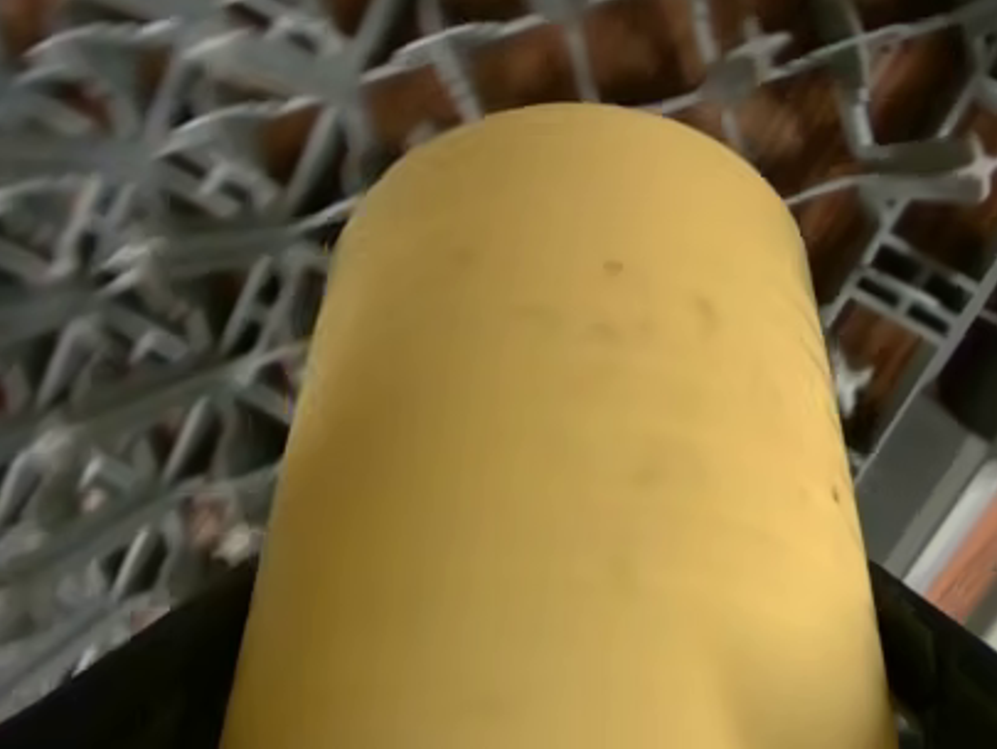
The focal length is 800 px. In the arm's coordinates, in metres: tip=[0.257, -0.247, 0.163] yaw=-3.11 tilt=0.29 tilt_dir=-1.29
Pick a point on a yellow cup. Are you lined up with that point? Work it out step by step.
Yellow cup: at (564, 405)
Going straight down, the gripper lands at: (596, 342)
Error right in the image ≈ 0.003 m
Error up in the image ≈ 0.029 m (as if seen from straight overhead; perspective puts the point's pixel below the landing spot)
Image right, in the arm's axes = (cos(yaw), sin(yaw)) = (cos(-3.11), sin(-3.11)) = (-1.000, -0.032)
Image up, in the arm's axes = (-sin(yaw), cos(yaw)) = (0.032, -1.000)
Move = error right × image right + error up × image up = 0.003 × (-1.000, -0.032) + 0.029 × (0.032, -1.000) = (-0.002, -0.029) m
New position = tip + move = (0.257, -0.247) + (-0.002, -0.029) = (0.255, -0.276) m
Length of the move = √((-0.002)² + (-0.029)²) = 0.029 m
Lined up (within 0.02 m)? 0.029 ≥ 0.02, so no
